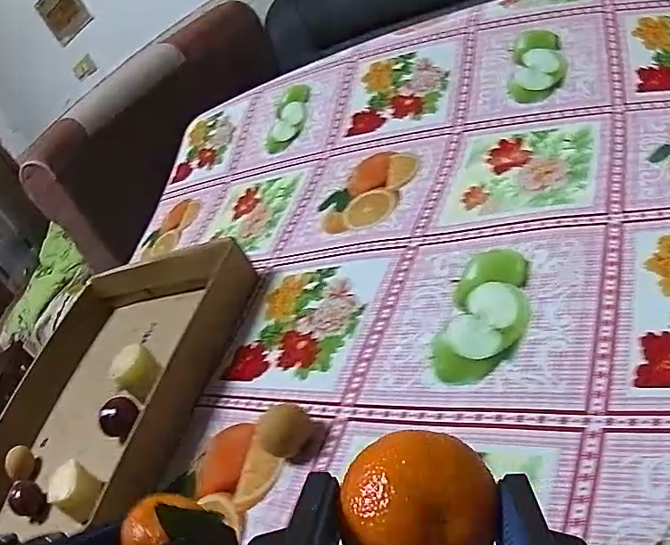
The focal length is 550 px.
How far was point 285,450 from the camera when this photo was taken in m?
0.25

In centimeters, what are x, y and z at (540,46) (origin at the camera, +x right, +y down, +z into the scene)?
(15.9, -19.0, 40.2)

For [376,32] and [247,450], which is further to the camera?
[376,32]

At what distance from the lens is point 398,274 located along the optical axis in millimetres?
325

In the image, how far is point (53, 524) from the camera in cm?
31.4

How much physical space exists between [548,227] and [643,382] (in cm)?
11.6

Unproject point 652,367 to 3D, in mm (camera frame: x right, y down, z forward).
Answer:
(128, 36, 194)

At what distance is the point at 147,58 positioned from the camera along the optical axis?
1.54 meters

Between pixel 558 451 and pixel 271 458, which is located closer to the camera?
pixel 558 451

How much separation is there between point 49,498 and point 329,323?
210mm

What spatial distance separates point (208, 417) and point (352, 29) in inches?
56.97

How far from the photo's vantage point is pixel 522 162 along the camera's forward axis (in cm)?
34.4

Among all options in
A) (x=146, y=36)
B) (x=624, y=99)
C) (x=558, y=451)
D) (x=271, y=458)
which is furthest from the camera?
(x=146, y=36)

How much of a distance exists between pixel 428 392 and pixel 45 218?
11.632ft

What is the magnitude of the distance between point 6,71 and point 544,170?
3.26 meters

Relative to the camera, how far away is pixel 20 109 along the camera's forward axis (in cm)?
280.7

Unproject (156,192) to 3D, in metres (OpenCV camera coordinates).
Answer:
(-0.516, -0.239, 1.524)

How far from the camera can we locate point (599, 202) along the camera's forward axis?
0.28 m

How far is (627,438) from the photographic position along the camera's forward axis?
0.18 m

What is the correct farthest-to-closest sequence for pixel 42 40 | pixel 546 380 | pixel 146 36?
pixel 42 40 → pixel 146 36 → pixel 546 380

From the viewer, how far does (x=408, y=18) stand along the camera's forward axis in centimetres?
142.6

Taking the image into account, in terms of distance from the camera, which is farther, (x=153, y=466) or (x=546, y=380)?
(x=153, y=466)

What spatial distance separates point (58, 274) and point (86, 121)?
108.9 cm
